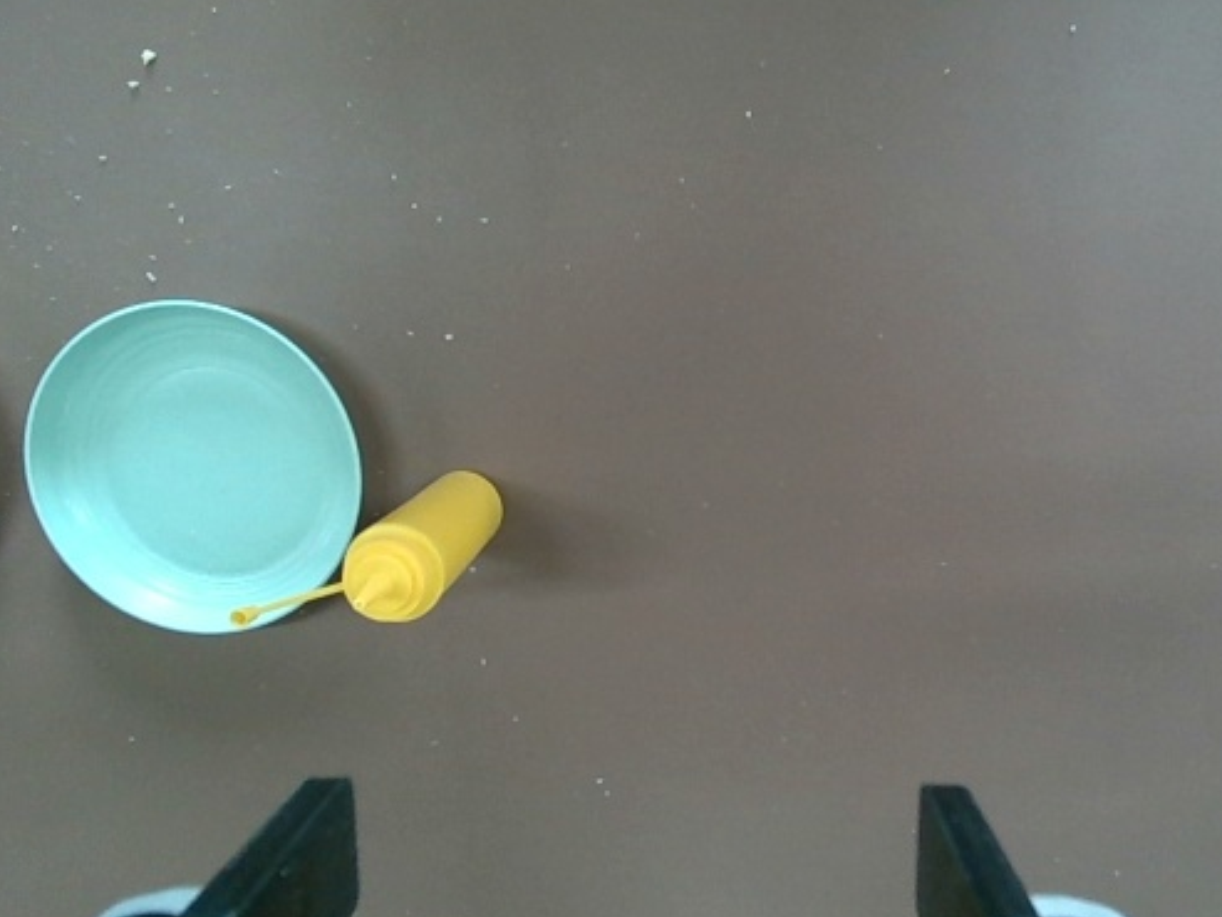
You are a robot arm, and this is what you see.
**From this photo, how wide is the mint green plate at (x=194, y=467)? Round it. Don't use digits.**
nineteen centimetres

